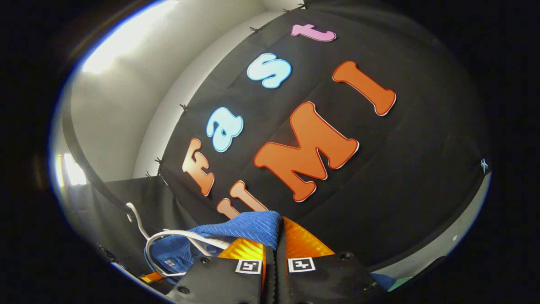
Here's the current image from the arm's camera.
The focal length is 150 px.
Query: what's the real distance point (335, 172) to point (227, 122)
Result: about 23.0 in
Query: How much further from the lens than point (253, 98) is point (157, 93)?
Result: about 35.5 in
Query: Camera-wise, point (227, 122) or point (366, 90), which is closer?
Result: point (366, 90)
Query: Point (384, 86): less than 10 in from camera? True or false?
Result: false
